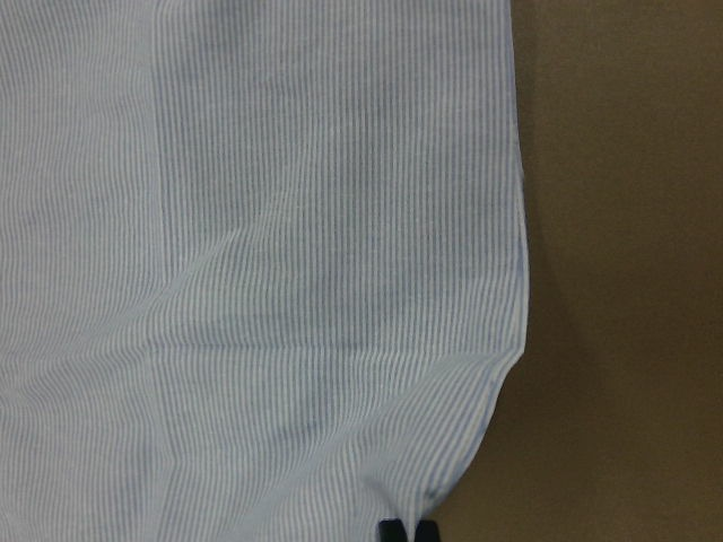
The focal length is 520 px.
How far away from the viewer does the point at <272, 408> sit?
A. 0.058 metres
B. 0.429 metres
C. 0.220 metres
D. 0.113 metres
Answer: C
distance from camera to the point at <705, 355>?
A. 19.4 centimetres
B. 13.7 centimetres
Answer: A
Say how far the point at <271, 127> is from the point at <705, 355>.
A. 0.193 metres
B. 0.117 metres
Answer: A
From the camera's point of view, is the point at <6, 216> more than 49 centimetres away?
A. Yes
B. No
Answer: B
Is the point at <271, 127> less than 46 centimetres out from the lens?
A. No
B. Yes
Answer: B
